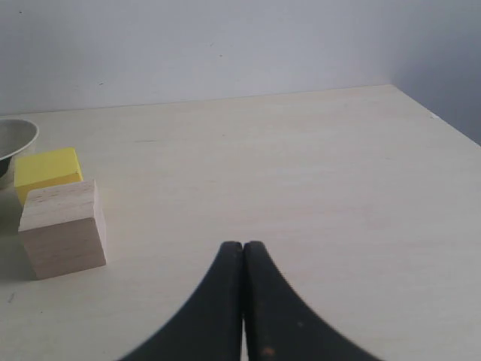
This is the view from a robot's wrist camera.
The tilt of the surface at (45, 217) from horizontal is 1 deg.
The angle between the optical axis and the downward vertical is 55 deg.
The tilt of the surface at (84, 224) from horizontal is 90 deg.
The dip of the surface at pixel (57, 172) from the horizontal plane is 2 deg.
